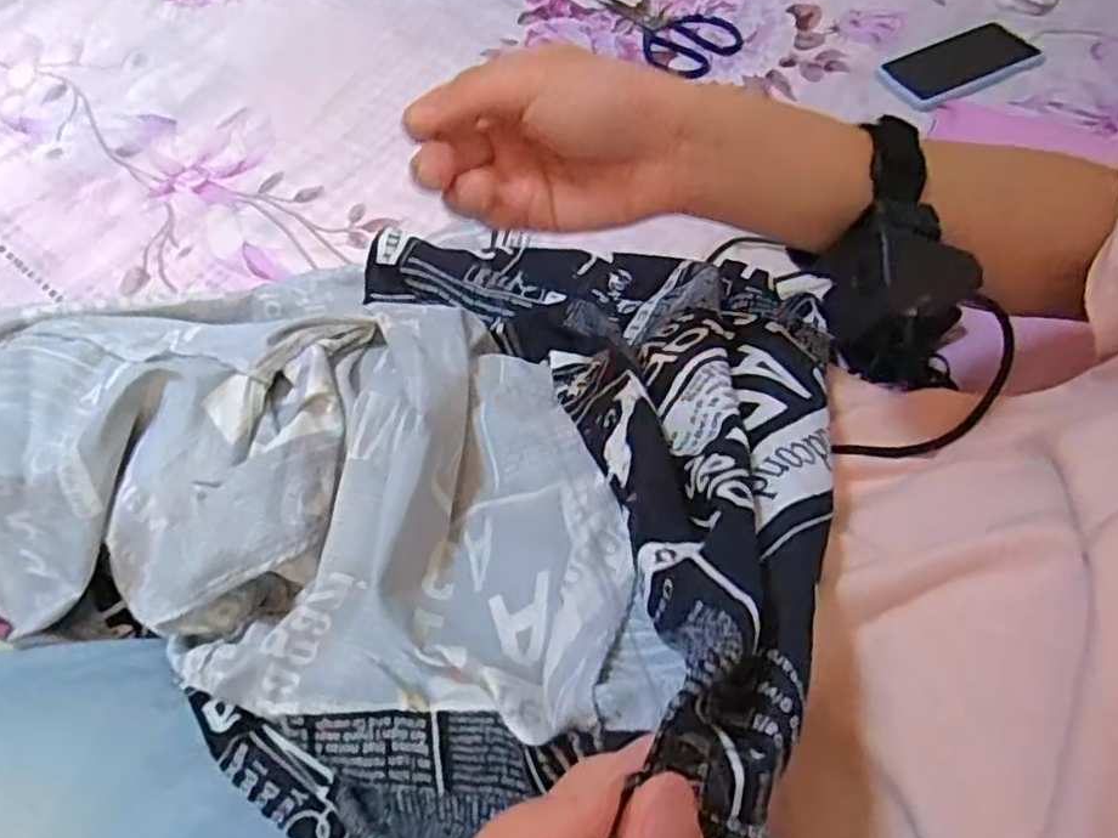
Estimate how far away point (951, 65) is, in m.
0.811
